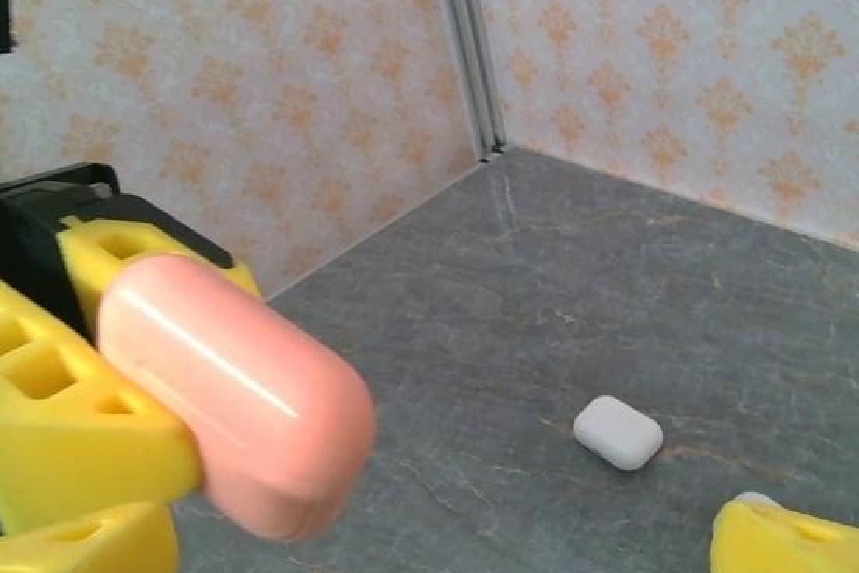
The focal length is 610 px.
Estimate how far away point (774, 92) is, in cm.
54.8
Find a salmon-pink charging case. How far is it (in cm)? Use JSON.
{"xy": [274, 407], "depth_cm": 10.1}
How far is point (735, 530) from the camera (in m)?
0.087
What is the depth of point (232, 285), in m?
0.115
